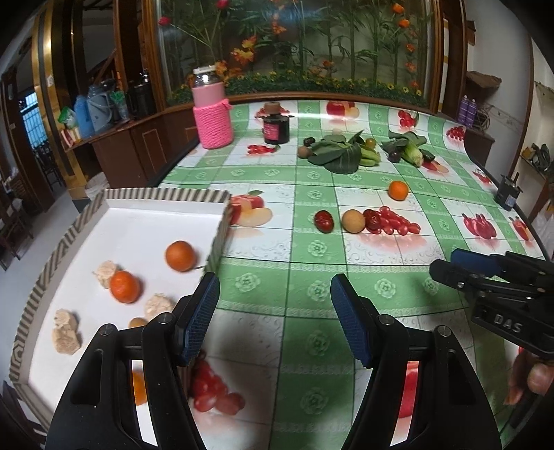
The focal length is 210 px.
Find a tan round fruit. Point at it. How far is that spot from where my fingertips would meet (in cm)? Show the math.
Where the fingertips would meet: pixel (274, 281), depth ≈ 13.1 cm
Tan round fruit: pixel (353, 221), depth ≈ 22.3 cm
Ahead = object depth - fingertip depth = 22.3 - 13.1 = 9.2 cm
Right of the fingertips ≈ 8.6 cm
Down from the fingertips ≈ -4.0 cm
Straight-line distance = √(ahead² + right² + down²) = √(9.2² + 8.6² + (-4.0)²) = 13.2 cm
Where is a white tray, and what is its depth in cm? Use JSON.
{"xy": [130, 227], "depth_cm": 24.5}
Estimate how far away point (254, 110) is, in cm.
52.9
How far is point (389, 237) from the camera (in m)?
0.229
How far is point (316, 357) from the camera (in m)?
0.141
